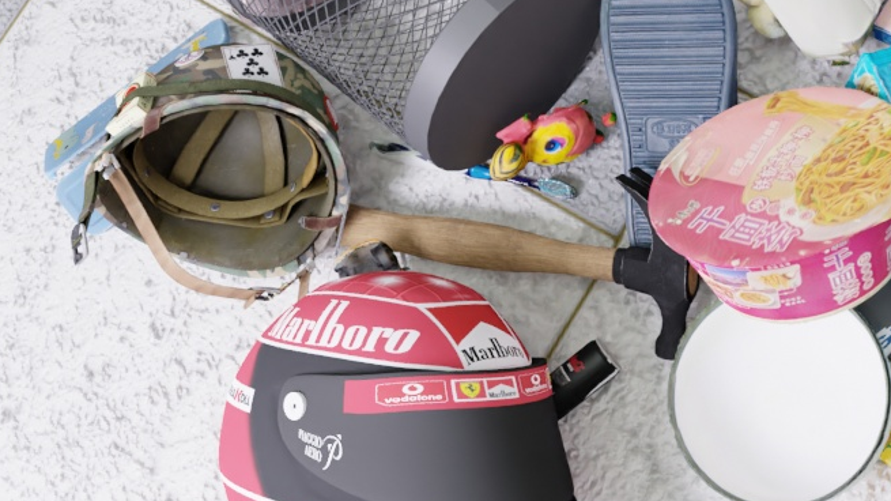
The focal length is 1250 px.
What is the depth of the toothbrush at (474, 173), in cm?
101.5
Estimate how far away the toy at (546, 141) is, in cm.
96.6
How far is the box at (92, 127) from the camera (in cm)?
110.8
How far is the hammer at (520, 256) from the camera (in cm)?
95.7
